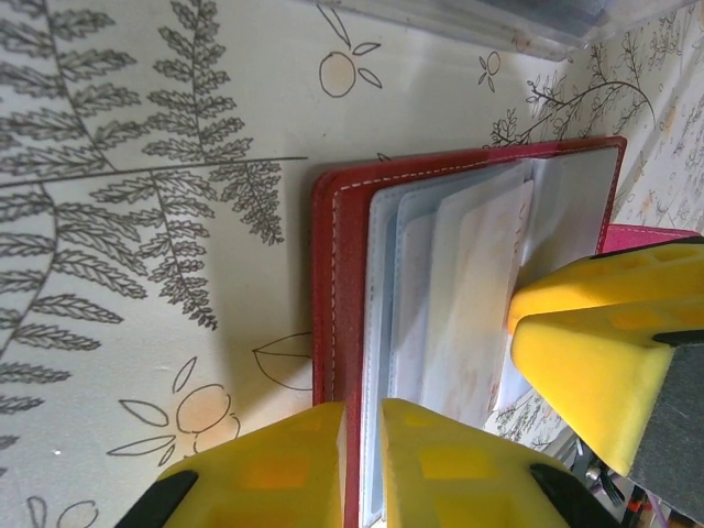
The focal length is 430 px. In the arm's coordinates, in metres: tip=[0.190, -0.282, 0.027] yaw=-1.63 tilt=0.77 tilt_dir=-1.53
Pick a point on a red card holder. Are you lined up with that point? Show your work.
Red card holder: pixel (343, 191)
Spot straight below the gripper: (343, 407)
Error right in the image ~ 0.001 m
Error up in the image ~ 0.049 m
Image right, in the arm's axes = (cos(yaw), sin(yaw)) = (cos(-1.63), sin(-1.63)) = (-0.059, -0.998)
Image up, in the arm's axes = (-sin(yaw), cos(yaw)) = (0.998, -0.059)
Move = error right * image right + error up * image up = 0.001 * (-0.059, -0.998) + 0.049 * (0.998, -0.059) = (0.049, -0.004) m
Target = tip + move = (0.190, -0.282) + (0.049, -0.004) = (0.239, -0.286) m
Distance to move = sqrt(0.049**2 + (-0.004)**2) = 0.049 m
Lined up (within 0.02 m)? 0.049 >= 0.02, so no
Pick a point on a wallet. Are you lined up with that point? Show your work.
Wallet: pixel (426, 241)
Spot straight below the gripper: (343, 407)
Error right in the image ~ 0.026 m
Error up in the image ~ 0.034 m
Image right, in the arm's axes = (cos(yaw), sin(yaw)) = (cos(-1.63), sin(-1.63)) = (-0.059, -0.998)
Image up, in the arm's axes = (-sin(yaw), cos(yaw)) = (0.998, -0.059)
Move = error right * image right + error up * image up = 0.026 * (-0.059, -0.998) + 0.034 * (0.998, -0.059) = (0.032, -0.028) m
Target = tip + move = (0.190, -0.282) + (0.032, -0.028) = (0.222, -0.310) m
Distance to move = sqrt(0.032**2 + (-0.028)**2) = 0.043 m
Lined up (within 0.02 m)? 0.043 >= 0.02, so no
